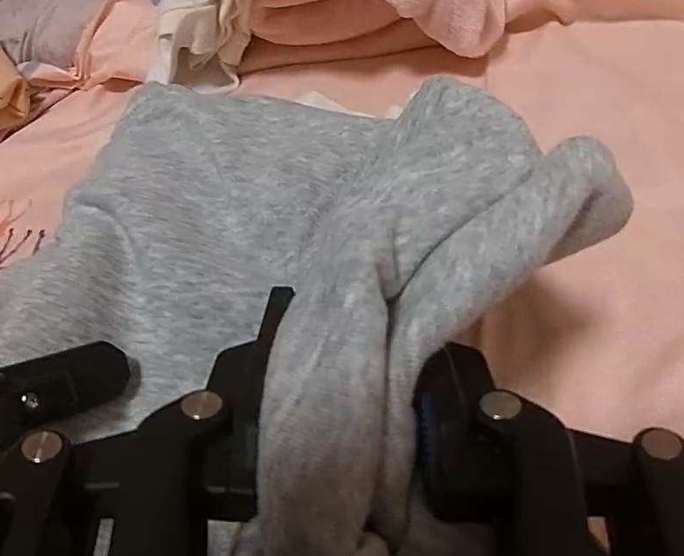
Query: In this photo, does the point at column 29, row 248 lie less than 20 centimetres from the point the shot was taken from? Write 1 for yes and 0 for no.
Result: 0
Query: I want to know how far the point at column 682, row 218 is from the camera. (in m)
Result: The camera is separated from the point at column 682, row 218 by 0.192 metres.
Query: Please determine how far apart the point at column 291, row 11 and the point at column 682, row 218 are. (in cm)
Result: The actual distance between the point at column 291, row 11 and the point at column 682, row 218 is close to 28.1 centimetres.
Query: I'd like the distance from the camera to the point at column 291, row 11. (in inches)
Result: The camera is separated from the point at column 291, row 11 by 13.1 inches.
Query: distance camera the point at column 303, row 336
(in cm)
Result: The range from the camera to the point at column 303, row 336 is 9.6 centimetres.
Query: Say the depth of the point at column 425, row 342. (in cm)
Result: The distance from the camera to the point at column 425, row 342 is 9.7 centimetres.
